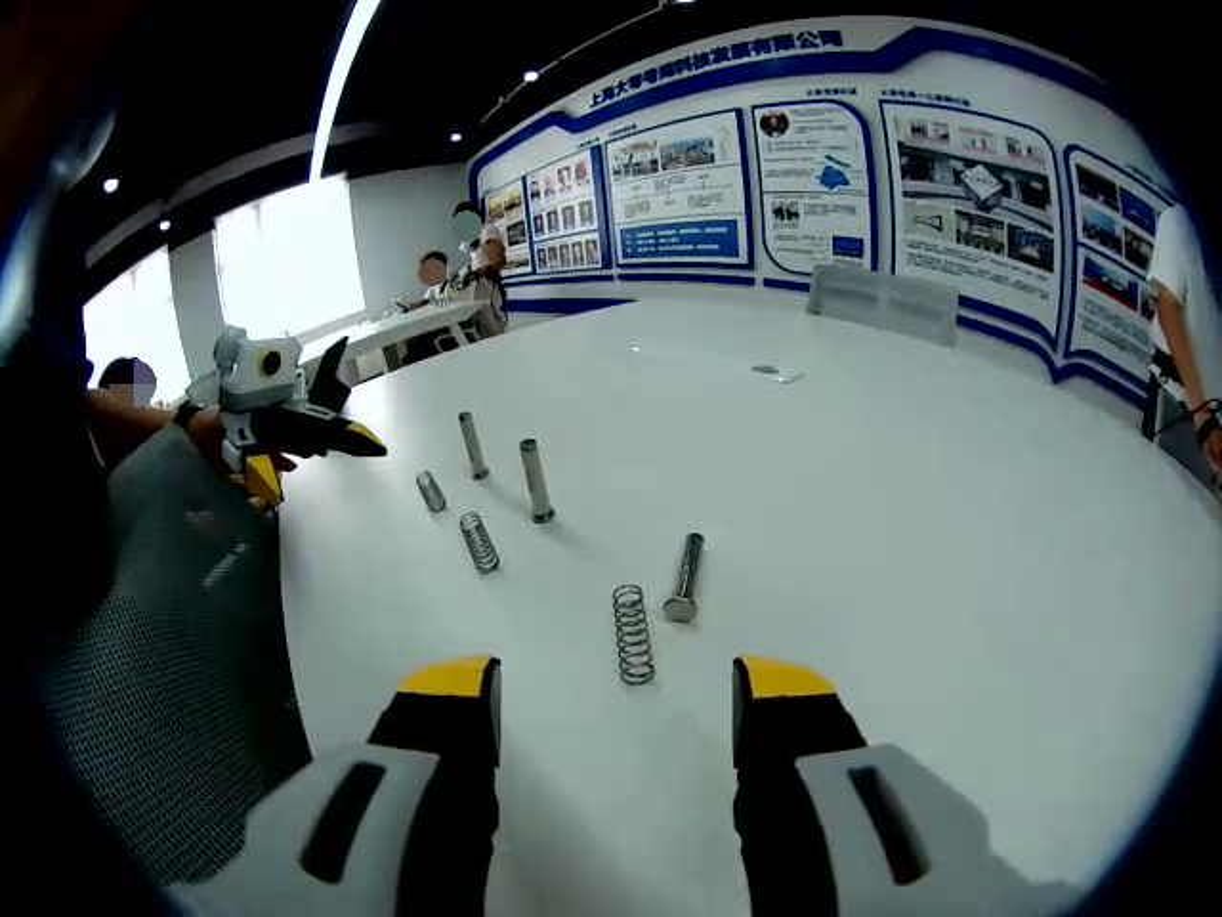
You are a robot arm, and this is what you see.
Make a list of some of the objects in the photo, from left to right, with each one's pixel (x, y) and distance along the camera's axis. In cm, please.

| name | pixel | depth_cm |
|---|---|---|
| white table | [365, 337] | 177.3 |
| metal pin | [430, 491] | 30.1 |
| metal spring | [484, 554] | 23.6 |
| blue white poster | [505, 207] | 346.0 |
| metal pin | [543, 512] | 27.3 |
| blue white poster | [564, 195] | 284.1 |
| metal spring | [636, 663] | 17.3 |
| blue white poster | [678, 188] | 209.9 |
| metal pin | [682, 608] | 19.1 |
| blue white poster | [816, 178] | 148.4 |
| white chair | [921, 308] | 71.5 |

